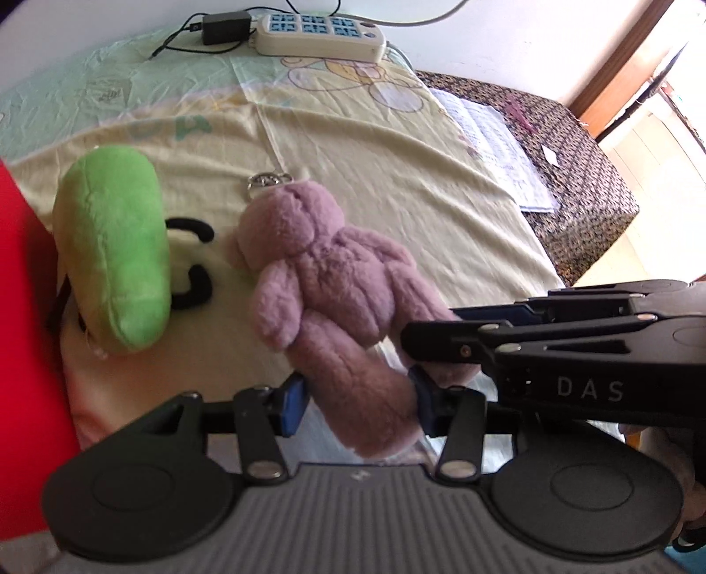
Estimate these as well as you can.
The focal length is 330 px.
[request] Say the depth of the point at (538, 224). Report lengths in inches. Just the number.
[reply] 19.5
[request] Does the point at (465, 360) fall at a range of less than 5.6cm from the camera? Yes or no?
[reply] no
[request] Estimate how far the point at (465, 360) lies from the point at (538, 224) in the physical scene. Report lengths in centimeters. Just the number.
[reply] 47.6
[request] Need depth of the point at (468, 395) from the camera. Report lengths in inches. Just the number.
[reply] 3.9
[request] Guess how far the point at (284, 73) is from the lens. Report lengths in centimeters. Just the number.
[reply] 29.9
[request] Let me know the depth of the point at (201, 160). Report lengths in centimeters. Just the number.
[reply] 22.4
